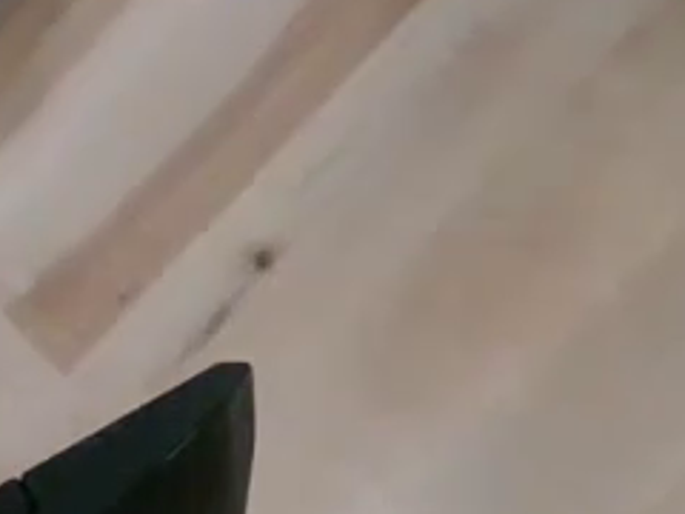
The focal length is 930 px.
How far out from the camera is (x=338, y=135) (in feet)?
0.802

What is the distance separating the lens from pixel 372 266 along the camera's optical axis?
0.245 metres

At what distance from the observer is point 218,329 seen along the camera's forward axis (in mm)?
256

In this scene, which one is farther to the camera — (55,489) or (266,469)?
(266,469)

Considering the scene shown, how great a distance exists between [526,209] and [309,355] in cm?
7.0

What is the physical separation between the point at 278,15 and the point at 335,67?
2.1cm

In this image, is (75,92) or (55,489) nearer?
(55,489)

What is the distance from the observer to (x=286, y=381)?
253 mm

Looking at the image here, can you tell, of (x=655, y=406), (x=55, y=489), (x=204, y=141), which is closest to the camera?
(x=55, y=489)

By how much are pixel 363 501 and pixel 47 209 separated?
0.389ft

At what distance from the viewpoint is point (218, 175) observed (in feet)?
0.831

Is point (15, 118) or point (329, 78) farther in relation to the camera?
point (15, 118)

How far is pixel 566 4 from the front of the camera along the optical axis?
0.748 ft

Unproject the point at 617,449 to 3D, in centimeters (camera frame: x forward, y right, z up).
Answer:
(23.3, 7.1, -5.0)

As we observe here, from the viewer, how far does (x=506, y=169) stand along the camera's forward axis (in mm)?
235

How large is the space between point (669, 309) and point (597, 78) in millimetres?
61

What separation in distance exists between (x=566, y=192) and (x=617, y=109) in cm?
2.4

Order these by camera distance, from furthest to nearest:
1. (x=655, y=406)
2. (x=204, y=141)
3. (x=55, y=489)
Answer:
(x=204, y=141) > (x=655, y=406) > (x=55, y=489)

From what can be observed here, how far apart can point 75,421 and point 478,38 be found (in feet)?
0.502

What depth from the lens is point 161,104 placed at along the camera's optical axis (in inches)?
10.06

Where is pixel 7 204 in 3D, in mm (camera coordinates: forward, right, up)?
(269, -92, 15)

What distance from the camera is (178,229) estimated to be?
0.843 feet

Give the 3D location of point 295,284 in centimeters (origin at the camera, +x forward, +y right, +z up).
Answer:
(25.0, -1.2, -0.7)
